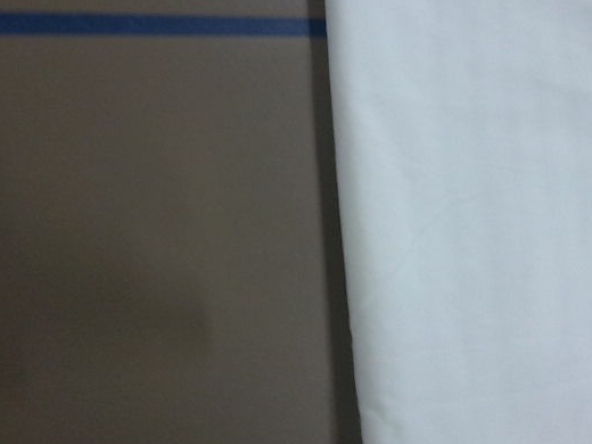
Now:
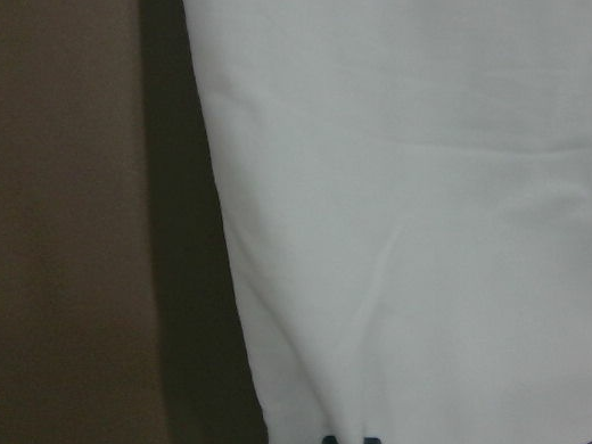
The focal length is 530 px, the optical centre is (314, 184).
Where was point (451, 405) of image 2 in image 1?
out of view
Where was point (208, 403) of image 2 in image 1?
out of view
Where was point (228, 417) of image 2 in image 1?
out of view
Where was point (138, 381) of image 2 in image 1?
out of view
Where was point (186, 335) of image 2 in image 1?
out of view
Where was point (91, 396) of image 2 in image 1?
out of view
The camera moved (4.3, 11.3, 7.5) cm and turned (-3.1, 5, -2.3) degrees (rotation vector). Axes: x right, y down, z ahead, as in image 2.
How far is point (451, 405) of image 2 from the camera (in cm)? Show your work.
Match in image 1: out of view, so can't triangulate
Depth by eye: about 21.1 cm
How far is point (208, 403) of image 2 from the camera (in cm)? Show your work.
Match in image 1: out of view, so can't triangulate
Depth by eye: about 17.1 cm
